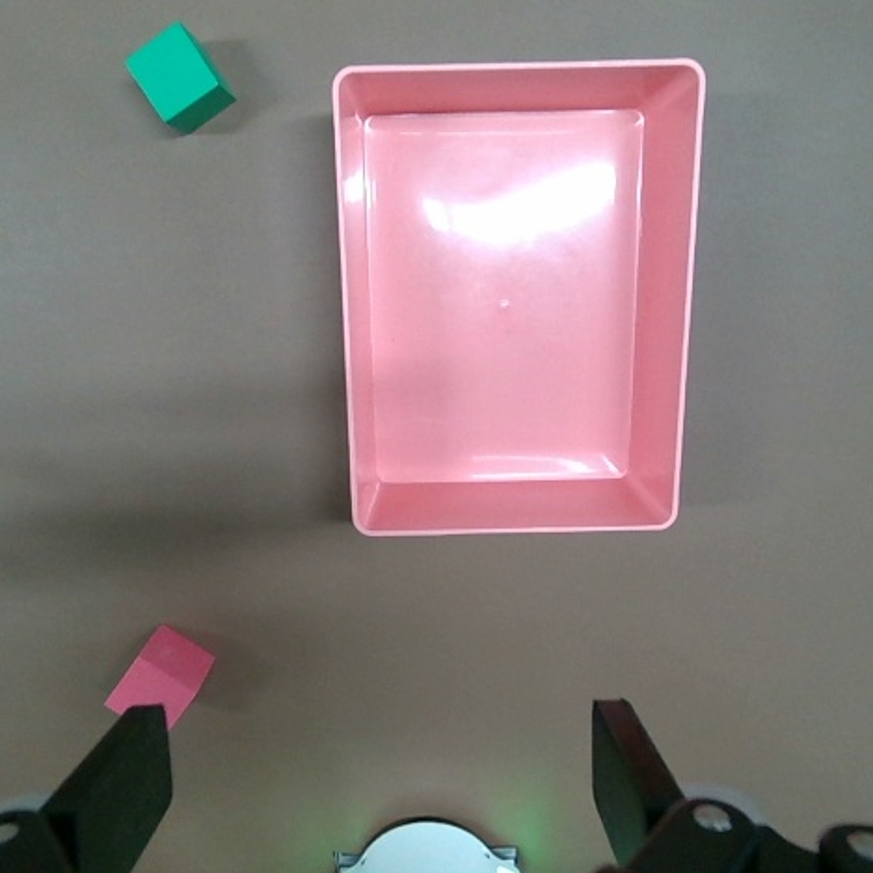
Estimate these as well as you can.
Operator: For my lab report, what is the width of the green cube, in centimeters? Just the number.
Robot: 5.3
